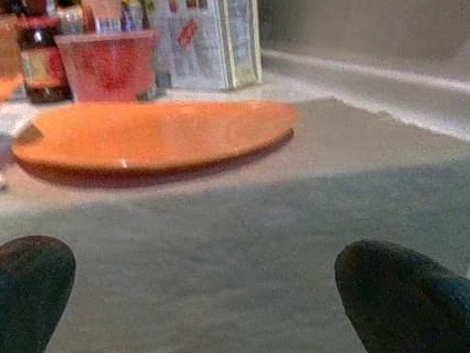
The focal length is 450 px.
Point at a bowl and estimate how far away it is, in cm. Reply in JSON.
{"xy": [108, 66], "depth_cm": 51.4}
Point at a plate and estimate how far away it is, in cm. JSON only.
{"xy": [258, 127], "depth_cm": 36.2}
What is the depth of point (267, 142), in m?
0.31
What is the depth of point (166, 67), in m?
0.64
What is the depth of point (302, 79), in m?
0.60
